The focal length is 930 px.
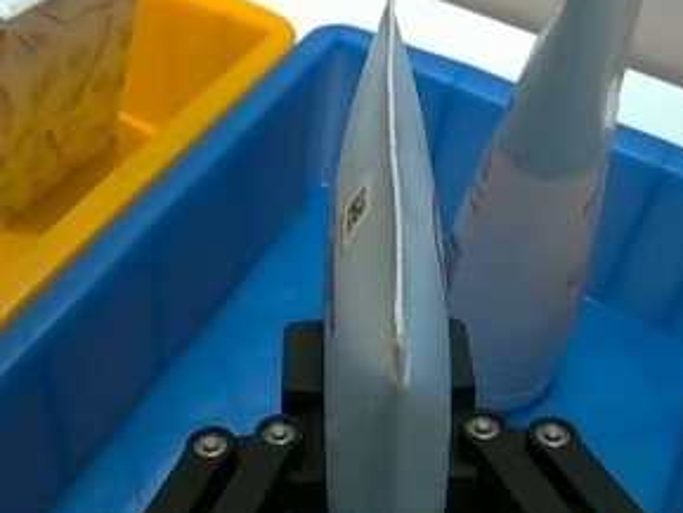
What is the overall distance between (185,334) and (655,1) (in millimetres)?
289

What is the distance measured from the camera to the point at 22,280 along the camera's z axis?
21.3 centimetres

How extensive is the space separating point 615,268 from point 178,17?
7.10 inches

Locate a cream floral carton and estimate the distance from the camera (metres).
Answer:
[24, 55], 0.255 metres

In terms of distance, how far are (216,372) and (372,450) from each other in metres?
0.161

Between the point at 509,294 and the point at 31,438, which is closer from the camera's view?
the point at 31,438

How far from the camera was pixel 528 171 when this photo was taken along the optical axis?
0.700 feet

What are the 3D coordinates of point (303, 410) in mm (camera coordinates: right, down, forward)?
(-6, 25, 154)

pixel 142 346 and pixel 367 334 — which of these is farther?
pixel 142 346

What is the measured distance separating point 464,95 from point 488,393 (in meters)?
0.097

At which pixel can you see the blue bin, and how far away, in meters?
(128, 386), 0.258 meters

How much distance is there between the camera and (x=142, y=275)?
24.1 centimetres

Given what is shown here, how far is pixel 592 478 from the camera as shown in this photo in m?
0.143

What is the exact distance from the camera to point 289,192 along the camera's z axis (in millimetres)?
325

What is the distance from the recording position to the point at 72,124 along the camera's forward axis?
0.306 meters

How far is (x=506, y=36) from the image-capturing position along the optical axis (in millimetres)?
451

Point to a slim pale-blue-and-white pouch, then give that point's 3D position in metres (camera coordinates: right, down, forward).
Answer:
[384,317], at (0.006, 0.009, 0.135)

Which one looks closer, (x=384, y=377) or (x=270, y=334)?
(x=384, y=377)

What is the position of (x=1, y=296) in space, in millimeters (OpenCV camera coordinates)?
(-77, 9, 209)

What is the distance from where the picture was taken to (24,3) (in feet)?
0.795
